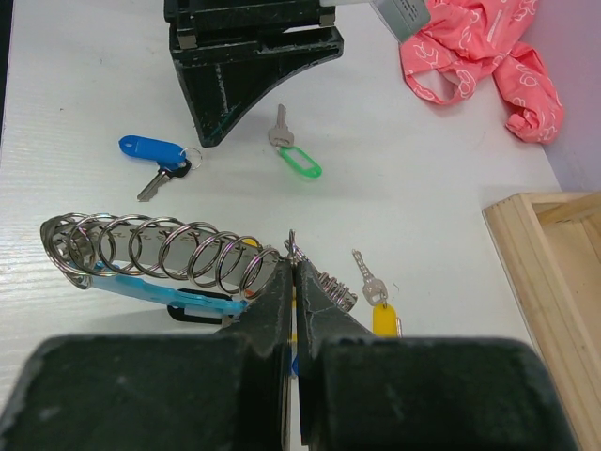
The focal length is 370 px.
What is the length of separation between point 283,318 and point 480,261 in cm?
39.0

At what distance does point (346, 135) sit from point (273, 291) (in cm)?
31.2

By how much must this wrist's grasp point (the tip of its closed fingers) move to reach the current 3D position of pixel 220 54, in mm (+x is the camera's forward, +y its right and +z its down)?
(51, -42, -111)

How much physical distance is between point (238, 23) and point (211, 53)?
0.068 ft

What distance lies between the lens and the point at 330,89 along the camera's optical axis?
16.05 inches

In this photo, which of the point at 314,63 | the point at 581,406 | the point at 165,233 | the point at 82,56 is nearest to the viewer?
the point at 165,233

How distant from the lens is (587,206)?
442 mm

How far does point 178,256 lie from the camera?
5.19 inches

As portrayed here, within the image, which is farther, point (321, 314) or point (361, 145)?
point (361, 145)

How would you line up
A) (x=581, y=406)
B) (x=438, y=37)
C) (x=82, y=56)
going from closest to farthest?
(x=82, y=56)
(x=581, y=406)
(x=438, y=37)

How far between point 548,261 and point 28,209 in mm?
469

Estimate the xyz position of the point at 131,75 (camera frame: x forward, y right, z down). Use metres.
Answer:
(0.303, -0.140, -0.126)

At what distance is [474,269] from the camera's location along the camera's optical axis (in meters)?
0.407

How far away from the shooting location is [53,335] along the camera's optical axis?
21.5 cm

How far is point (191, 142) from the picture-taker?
30.5 cm

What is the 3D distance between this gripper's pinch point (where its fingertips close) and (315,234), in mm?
178

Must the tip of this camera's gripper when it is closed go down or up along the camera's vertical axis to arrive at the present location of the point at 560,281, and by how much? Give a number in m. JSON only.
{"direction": "down", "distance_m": 0.040}

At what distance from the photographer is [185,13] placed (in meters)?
0.187

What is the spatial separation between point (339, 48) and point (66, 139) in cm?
20.1

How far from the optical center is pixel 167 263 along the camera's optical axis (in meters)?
0.131

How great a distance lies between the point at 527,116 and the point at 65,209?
588mm

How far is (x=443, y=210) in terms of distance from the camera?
420mm

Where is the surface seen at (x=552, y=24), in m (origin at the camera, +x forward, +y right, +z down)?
(0.601, 0.418, -0.334)

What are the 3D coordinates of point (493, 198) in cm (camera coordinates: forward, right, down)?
(47.4, 25.1, -3.6)

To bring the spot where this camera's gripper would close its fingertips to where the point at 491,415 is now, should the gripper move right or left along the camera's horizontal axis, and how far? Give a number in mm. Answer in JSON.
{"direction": "right", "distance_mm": 17}

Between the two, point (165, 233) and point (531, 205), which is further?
point (531, 205)
